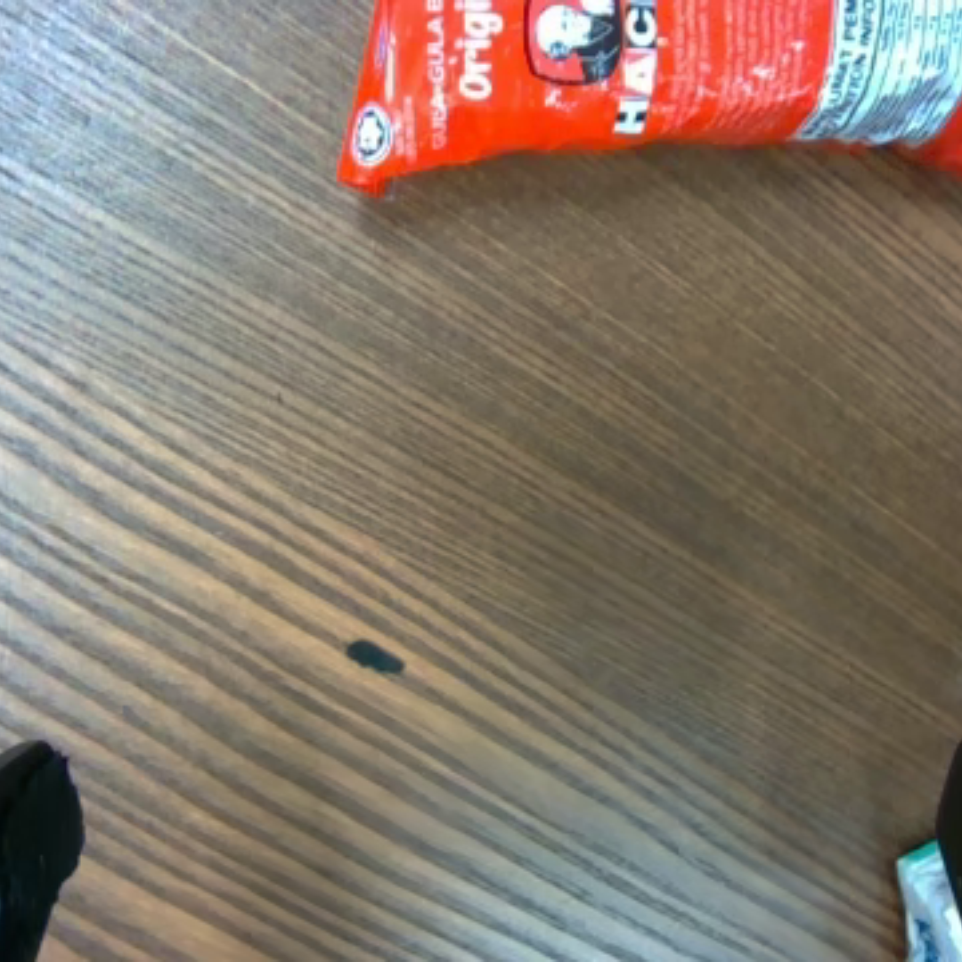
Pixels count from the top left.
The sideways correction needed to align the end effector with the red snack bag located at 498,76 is 0.1 cm to the left.
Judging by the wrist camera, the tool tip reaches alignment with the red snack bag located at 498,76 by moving up.
